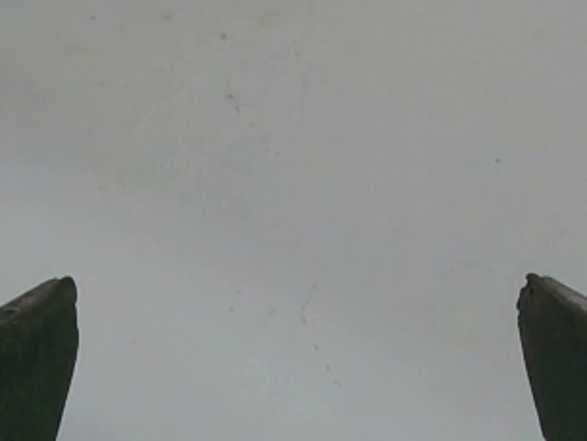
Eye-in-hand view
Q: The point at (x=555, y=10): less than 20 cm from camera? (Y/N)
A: N.
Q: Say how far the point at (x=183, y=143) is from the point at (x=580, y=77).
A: 27.4 cm.
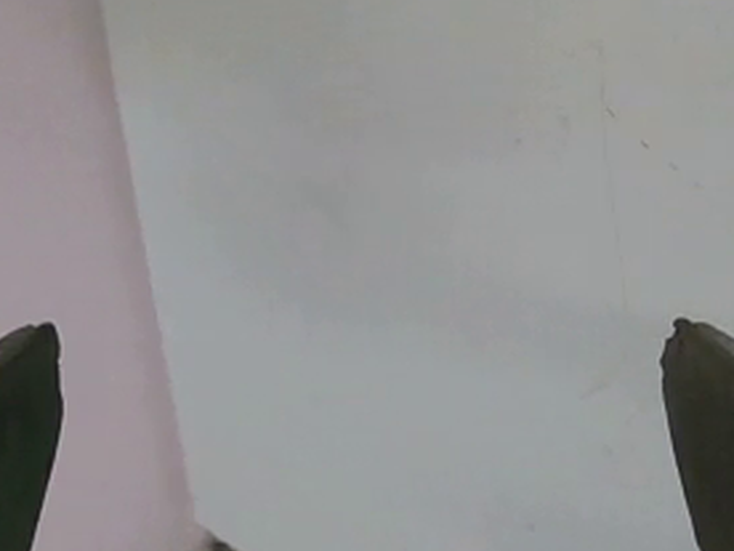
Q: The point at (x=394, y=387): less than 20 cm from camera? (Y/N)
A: N.
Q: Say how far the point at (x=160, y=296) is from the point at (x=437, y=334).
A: 27.2 cm.
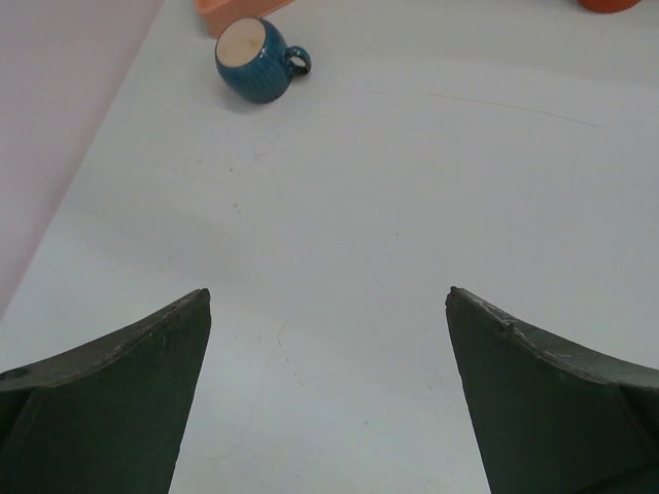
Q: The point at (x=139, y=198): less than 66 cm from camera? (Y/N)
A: Y.
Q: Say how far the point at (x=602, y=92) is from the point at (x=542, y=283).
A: 19.2 cm.
